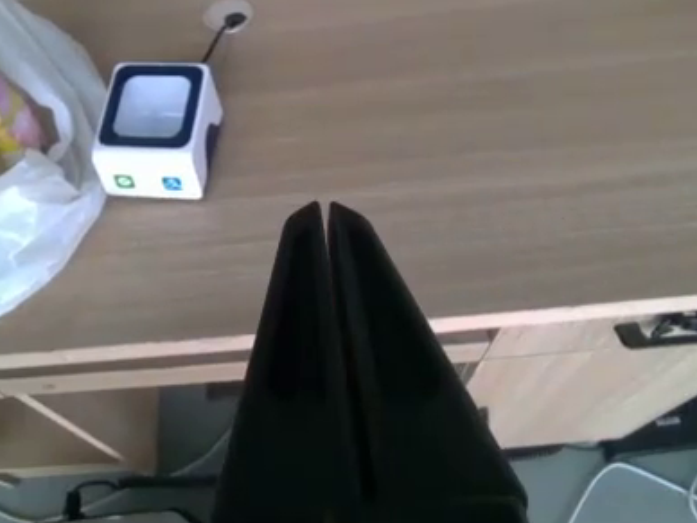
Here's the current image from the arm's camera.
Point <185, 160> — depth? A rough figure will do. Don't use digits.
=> Forty-eight centimetres.
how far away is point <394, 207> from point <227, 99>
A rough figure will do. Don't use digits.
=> Twenty-one centimetres.
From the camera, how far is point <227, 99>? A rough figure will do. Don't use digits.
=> Fifty-eight centimetres.
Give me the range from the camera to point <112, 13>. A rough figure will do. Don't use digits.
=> Sixty-six centimetres.
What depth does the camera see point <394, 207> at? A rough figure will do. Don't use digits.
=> Fifty-one centimetres.
